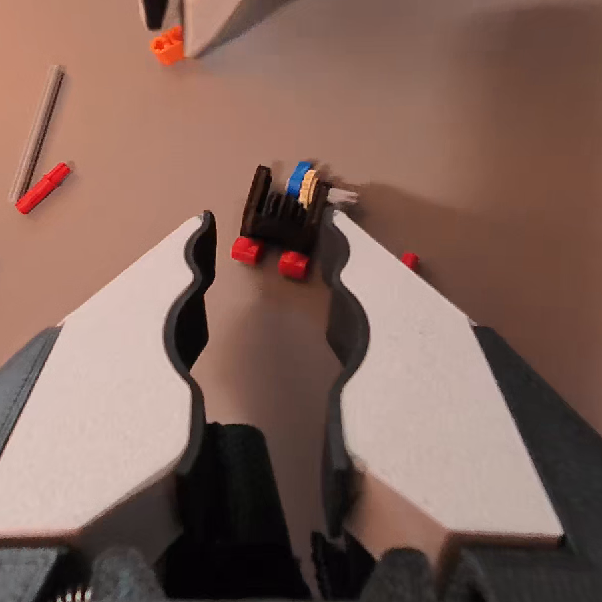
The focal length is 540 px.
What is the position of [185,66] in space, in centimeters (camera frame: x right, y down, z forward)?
(-4.3, -8.7, 19.1)

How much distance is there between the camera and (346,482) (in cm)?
7.2

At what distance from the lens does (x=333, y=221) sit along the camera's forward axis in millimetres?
126

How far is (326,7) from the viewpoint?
187 millimetres

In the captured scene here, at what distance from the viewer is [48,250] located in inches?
7.29

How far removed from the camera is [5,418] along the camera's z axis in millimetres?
75

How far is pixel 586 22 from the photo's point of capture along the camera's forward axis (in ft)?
0.567

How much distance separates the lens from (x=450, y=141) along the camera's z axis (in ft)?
0.565

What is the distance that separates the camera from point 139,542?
6.9 cm

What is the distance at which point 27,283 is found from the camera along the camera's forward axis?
0.184 m
